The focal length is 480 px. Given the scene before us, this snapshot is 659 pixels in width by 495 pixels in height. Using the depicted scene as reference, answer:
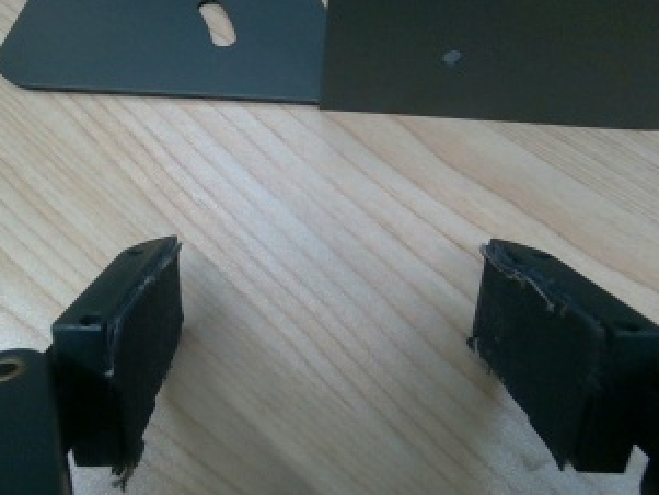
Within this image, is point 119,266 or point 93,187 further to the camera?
point 93,187

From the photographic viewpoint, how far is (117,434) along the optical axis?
62 mm

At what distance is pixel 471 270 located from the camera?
11.8 centimetres

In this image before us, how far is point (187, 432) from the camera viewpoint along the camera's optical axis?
0.305 feet

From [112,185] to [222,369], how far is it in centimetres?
5.9

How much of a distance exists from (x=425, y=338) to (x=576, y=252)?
0.046 m

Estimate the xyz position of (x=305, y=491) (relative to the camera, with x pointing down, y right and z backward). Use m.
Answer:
(0.047, -0.005, -0.090)

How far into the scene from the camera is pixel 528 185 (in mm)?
132

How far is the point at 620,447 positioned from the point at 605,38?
102 mm

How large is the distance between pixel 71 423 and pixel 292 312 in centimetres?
5.5

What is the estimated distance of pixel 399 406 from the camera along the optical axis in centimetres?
10.0

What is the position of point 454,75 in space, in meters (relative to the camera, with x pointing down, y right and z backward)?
(-0.046, 0.033, -0.133)

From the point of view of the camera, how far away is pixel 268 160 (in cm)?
13.0

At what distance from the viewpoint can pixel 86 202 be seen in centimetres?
11.8

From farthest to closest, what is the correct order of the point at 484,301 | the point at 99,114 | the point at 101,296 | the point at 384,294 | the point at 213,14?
the point at 213,14
the point at 99,114
the point at 384,294
the point at 484,301
the point at 101,296

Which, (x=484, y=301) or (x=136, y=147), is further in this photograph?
(x=136, y=147)

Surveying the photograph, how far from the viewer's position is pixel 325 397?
10.0cm

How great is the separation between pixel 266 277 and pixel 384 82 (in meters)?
0.065

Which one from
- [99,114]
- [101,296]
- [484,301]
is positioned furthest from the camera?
[99,114]

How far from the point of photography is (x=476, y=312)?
0.106 metres

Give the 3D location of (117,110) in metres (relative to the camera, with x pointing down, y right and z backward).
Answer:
(-0.040, -0.063, -0.135)

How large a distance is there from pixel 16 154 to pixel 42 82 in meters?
0.027

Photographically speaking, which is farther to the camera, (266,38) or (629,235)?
(266,38)
